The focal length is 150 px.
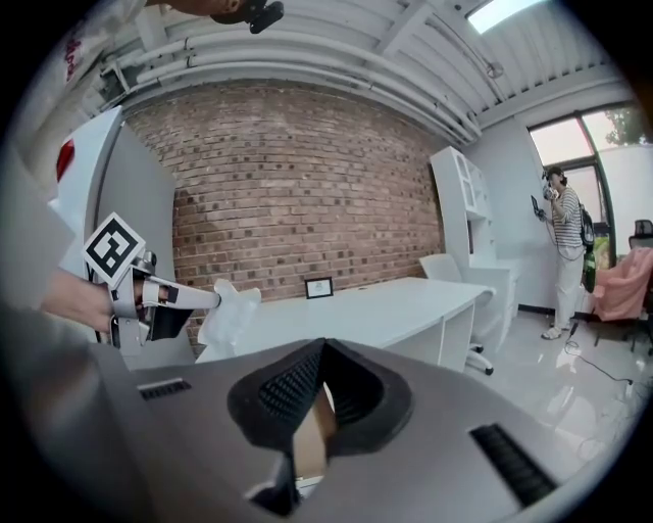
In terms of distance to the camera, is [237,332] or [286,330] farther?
[286,330]

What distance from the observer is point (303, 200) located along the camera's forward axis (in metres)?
0.906

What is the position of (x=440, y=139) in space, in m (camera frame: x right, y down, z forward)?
(1.527, -1.664, 1.472)

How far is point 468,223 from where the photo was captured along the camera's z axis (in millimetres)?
1285

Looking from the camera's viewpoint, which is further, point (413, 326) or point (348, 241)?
point (348, 241)

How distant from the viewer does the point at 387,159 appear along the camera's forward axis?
3.689 ft

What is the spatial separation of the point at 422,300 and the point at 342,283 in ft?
1.669

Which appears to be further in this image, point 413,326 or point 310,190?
point 310,190

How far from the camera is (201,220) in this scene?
2.346ft

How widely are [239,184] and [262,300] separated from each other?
0.697 meters

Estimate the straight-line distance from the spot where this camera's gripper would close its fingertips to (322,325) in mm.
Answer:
446

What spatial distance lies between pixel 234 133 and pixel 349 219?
973 mm

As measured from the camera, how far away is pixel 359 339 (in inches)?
15.88

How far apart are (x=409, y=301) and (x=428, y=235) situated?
0.976 meters

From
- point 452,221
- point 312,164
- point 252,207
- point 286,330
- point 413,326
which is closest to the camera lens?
point 413,326

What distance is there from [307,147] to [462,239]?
148.9cm

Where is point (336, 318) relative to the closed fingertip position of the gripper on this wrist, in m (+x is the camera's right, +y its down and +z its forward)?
(0.041, 0.160, 0.463)

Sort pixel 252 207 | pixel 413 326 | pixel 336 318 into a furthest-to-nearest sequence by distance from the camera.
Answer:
pixel 252 207 > pixel 336 318 > pixel 413 326

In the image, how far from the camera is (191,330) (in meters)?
0.693

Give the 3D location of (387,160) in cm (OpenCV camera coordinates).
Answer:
(50.9, -86.2, 112.5)

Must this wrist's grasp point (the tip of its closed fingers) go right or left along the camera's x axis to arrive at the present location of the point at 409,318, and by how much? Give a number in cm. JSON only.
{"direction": "right", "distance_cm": 29.3}

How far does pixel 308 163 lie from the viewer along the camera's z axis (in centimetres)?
90.8

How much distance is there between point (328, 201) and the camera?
95.8cm

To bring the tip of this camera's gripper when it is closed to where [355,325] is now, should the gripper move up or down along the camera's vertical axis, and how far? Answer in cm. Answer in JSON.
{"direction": "down", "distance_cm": 15.9}

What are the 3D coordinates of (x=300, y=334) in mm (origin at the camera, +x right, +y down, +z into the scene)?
(-86, 231, 465)

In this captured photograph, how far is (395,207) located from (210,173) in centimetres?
131.9

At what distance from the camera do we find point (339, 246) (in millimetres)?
990
